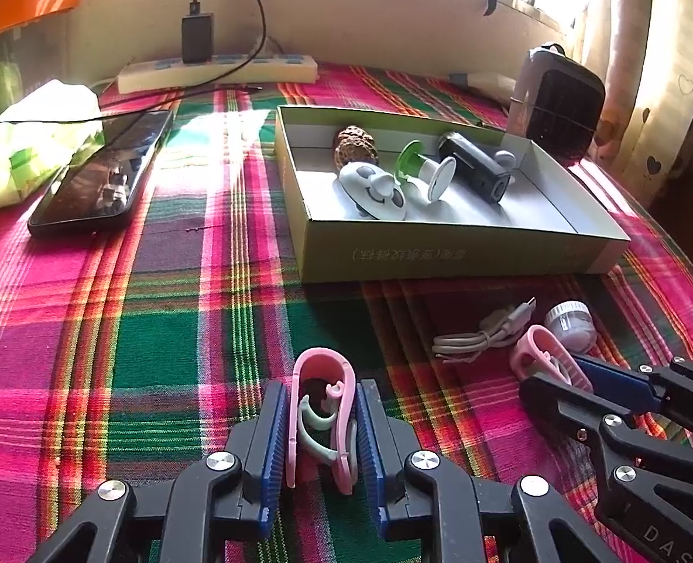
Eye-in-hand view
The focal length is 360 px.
Prompt: Quick one: depth of pixel [187, 450]? No need to be exact.
Response: 107 mm

Prompt: Is the phone @ [105, 177] further back in the scene than the pink clip @ [321, 370]?
Response: yes

Prompt: Please give distance of the pink clip @ [321, 370] from the power strip @ [216, 72]. No need to be exact.
Response: 406 mm

